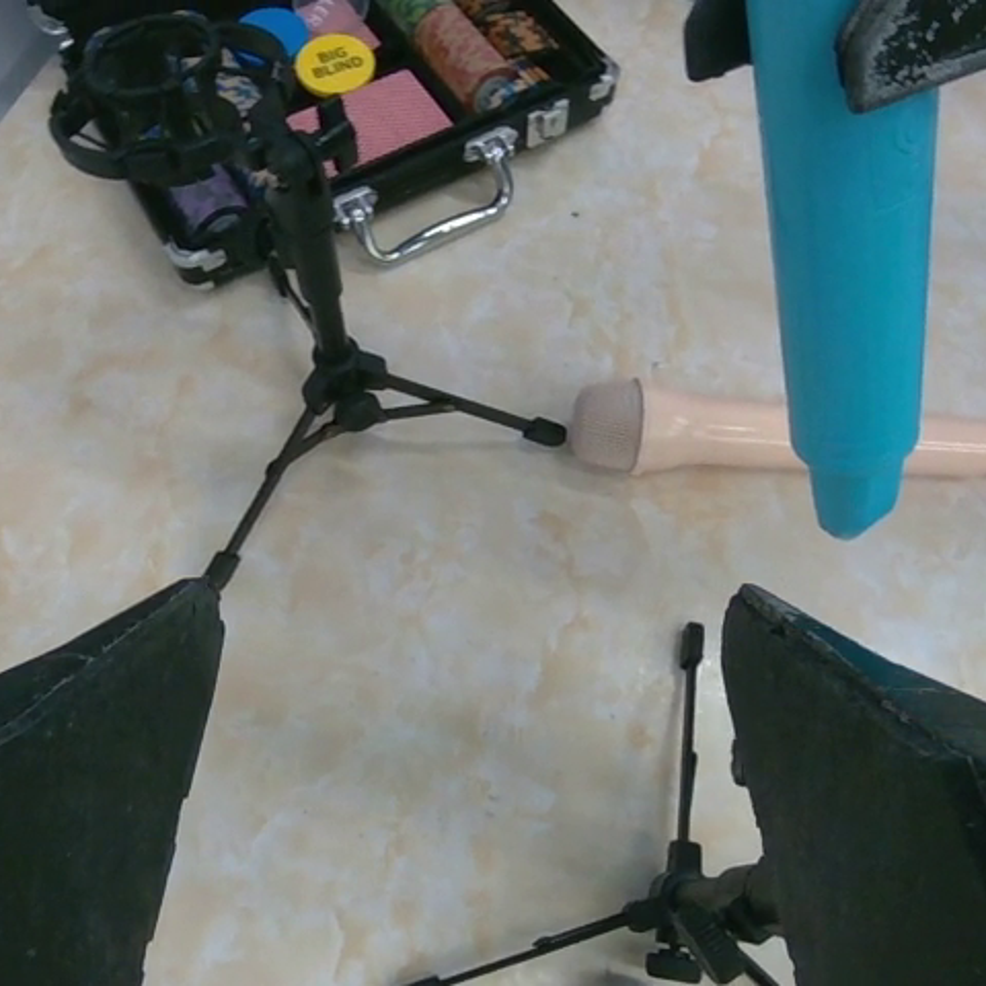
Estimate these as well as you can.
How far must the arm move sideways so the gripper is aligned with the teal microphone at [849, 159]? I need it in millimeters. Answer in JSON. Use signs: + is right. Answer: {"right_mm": 74}
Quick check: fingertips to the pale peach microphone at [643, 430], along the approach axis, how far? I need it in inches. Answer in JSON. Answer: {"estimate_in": 8.7}
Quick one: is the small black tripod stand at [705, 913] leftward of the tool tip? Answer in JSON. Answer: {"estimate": false}
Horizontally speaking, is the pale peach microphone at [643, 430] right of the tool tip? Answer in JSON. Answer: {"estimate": true}
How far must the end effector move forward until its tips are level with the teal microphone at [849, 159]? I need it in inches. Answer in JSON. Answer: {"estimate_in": 3.0}
